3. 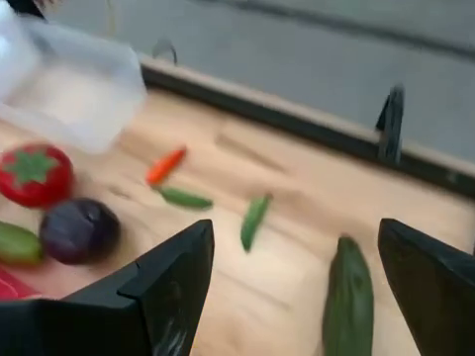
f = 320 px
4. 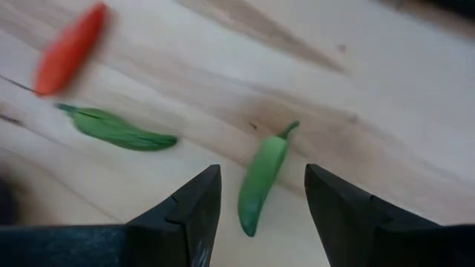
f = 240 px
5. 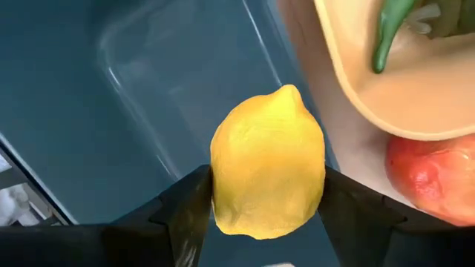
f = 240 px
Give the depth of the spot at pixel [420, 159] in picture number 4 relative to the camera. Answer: 12.1 centimeters
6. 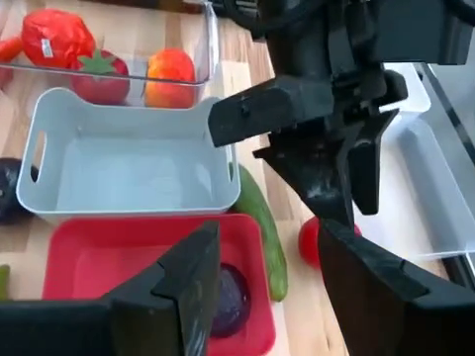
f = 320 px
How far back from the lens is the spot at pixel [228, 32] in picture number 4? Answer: 12.5 centimeters
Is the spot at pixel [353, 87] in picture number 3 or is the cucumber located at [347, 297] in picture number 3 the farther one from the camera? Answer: the spot at pixel [353, 87] in picture number 3
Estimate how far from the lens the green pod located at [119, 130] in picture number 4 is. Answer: 12.7 centimeters
